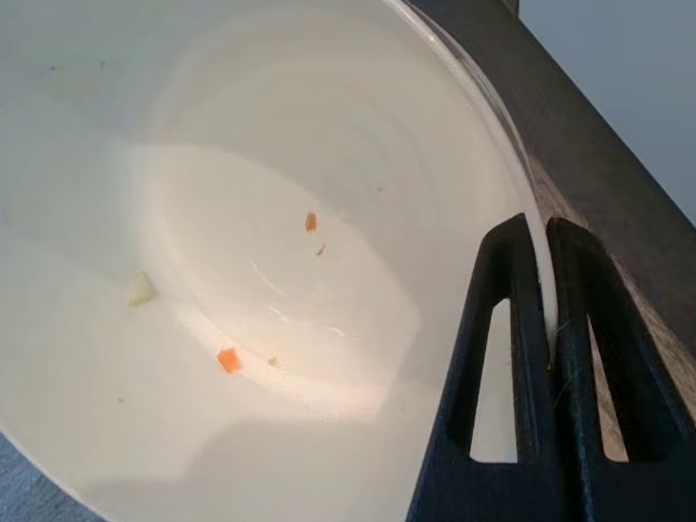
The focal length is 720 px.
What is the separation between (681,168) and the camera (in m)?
0.58

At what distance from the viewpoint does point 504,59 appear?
0.85 meters

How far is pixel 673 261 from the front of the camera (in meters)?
0.72

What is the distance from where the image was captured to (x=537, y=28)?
0.70 meters

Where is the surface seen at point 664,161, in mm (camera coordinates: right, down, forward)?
(284, -90, 607)

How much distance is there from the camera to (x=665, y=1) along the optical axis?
1.568 feet

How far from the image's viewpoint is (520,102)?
82.0 centimetres

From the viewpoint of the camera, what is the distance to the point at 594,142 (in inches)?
31.04

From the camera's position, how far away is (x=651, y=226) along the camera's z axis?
739 mm

